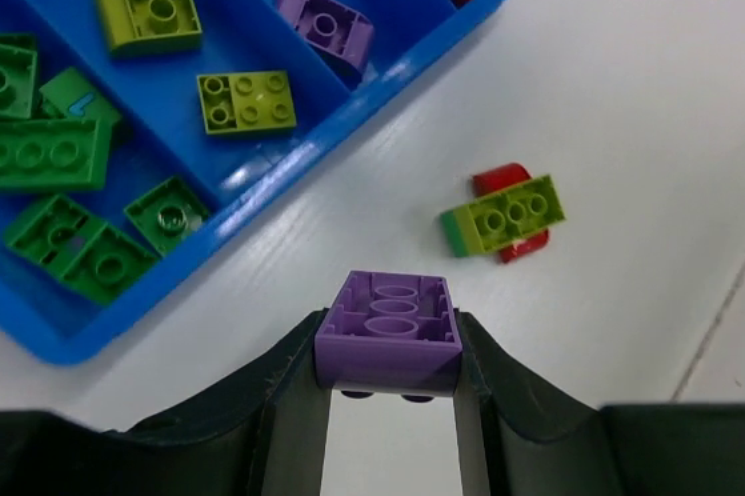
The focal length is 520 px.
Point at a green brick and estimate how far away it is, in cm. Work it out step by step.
Location: (240, 103)
Opposite edges: (202, 106), (292, 100)
Apparent size = √((292 - 202)² + (106 - 100)²) = 90 px
Physical size ≈ 4.8 cm
Depth = focal length × physical size / apparent size = 520 × 4.8 / 90 = 27.7 cm
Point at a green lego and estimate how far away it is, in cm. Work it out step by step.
Location: (148, 14)
Opposite edges: (102, 21), (194, 9)
Apparent size = √((194 - 102)² + (21 - 9)²) = 93 px
Physical size ≈ 4.5 cm
Depth = focal length × physical size / apparent size = 520 × 4.5 / 93 = 25.2 cm
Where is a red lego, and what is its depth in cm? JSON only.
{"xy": [504, 176], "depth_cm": 33.7}
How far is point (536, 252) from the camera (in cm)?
36.3
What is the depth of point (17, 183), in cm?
22.4
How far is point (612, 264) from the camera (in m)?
0.39
